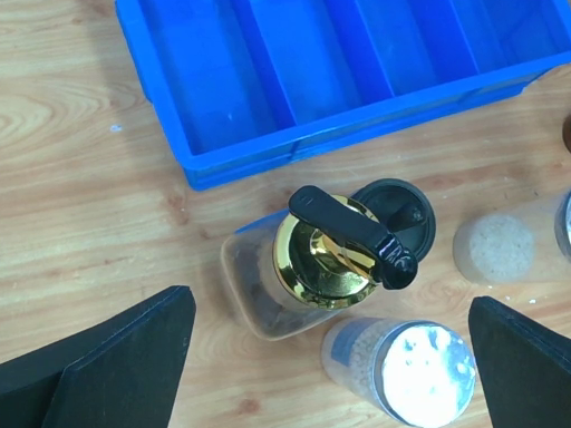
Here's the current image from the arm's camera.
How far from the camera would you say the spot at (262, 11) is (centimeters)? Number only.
43.9
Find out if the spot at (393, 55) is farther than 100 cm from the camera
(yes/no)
no
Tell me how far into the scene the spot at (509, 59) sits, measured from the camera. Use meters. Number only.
0.454
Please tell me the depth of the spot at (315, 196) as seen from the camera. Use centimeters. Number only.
12.5
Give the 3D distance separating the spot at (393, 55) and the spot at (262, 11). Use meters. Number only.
0.124
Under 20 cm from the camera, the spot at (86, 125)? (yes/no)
no
